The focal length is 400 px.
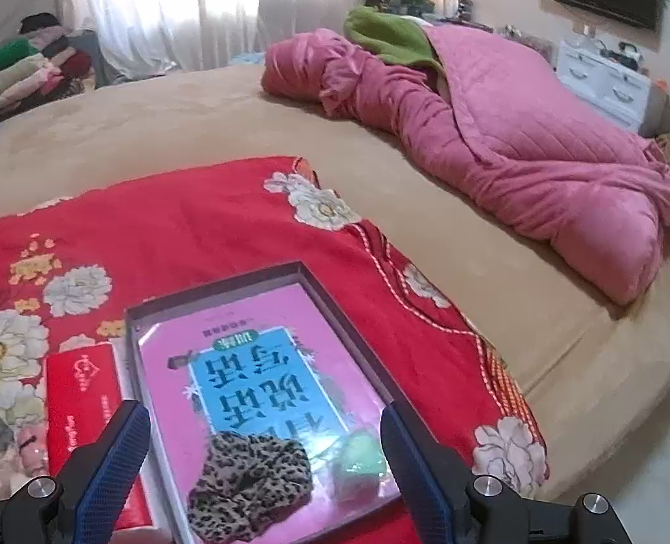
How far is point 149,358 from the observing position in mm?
382

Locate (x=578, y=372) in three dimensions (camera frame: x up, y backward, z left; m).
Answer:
(-0.114, -0.412, -0.306)

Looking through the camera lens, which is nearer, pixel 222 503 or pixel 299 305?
pixel 222 503

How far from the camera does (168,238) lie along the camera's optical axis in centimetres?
55.7

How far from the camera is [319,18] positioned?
2641 millimetres

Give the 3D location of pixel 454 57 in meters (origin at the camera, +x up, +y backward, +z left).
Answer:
(0.556, -0.898, -0.328)

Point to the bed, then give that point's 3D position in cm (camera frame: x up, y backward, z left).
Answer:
[161,139], at (34.2, -89.0, 42.0)

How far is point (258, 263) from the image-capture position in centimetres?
51.9

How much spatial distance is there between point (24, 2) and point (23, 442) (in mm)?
2816

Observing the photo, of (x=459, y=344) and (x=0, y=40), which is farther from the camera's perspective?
(x=0, y=40)

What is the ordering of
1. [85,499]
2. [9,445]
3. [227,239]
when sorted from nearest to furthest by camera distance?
1. [85,499]
2. [9,445]
3. [227,239]

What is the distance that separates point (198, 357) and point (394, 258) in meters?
0.284

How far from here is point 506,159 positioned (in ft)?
2.181

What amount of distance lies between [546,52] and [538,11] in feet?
0.948

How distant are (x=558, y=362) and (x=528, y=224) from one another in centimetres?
26.0

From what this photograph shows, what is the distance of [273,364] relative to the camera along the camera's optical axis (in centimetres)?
39.5

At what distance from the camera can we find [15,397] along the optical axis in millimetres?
315

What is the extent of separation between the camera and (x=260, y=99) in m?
1.168
